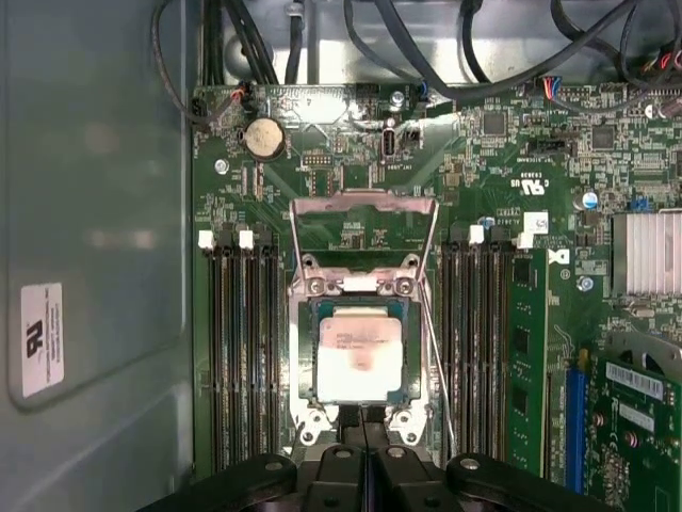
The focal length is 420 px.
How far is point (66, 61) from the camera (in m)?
0.130
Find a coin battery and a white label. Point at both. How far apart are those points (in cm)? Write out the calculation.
Coin battery: at (263, 137), depth: about 22.1 cm
White label: at (39, 338), depth: about 11.9 cm
Offset in the image plane: about 9.8 cm
Depth offset = 22.1 - 11.9 = 10.2 cm
Total distance = sqrt(offset in the image plane^2 + depth offset^2) = sqrt(9.8^2 + 10.2^2) = 14.1 cm
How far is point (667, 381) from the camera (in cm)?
16.1
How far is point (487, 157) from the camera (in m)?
0.225
